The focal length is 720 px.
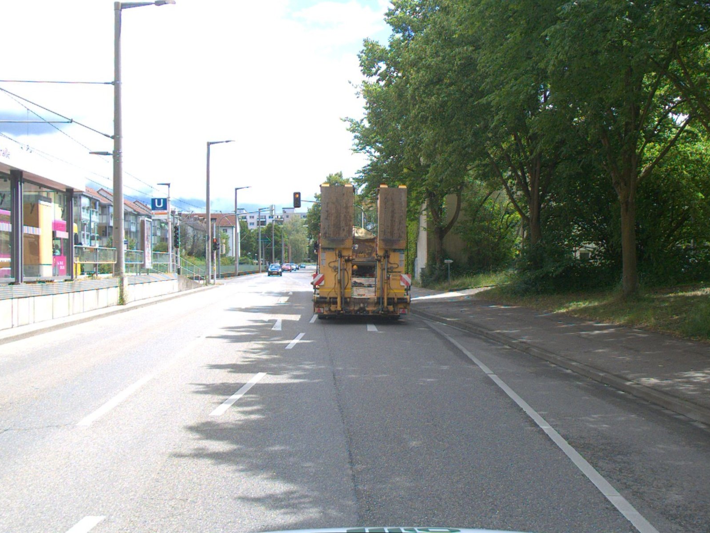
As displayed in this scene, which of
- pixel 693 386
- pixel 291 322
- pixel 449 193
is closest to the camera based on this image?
pixel 693 386

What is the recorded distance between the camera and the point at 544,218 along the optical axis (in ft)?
92.1

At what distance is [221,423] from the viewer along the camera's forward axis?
279 inches

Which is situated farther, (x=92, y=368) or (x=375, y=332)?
(x=375, y=332)

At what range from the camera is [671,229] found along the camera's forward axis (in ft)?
87.8

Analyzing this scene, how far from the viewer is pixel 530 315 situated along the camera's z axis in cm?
1940

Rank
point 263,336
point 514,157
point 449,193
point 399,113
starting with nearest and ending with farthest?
1. point 263,336
2. point 399,113
3. point 514,157
4. point 449,193

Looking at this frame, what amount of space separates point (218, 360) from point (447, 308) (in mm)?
13201

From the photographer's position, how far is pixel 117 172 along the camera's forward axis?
23710 millimetres

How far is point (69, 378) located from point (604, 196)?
71.6 ft

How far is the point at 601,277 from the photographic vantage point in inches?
988

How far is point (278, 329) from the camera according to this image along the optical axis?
1735 cm

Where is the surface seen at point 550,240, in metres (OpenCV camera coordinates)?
(7.22, -0.93, 26.33)

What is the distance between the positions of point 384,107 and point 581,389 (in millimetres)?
20324

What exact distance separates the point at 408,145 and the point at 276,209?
139 ft

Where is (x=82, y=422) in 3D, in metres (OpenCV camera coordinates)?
(-2.66, 1.45, 7.03)

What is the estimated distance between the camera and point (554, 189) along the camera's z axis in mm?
25909

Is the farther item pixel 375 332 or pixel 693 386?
pixel 375 332

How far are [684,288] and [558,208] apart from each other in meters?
7.21

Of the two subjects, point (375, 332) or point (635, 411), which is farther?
point (375, 332)

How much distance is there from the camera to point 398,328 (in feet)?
58.7

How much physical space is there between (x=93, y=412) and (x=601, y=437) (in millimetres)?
5105

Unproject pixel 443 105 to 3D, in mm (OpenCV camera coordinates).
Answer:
(2086, -3646, 16949)
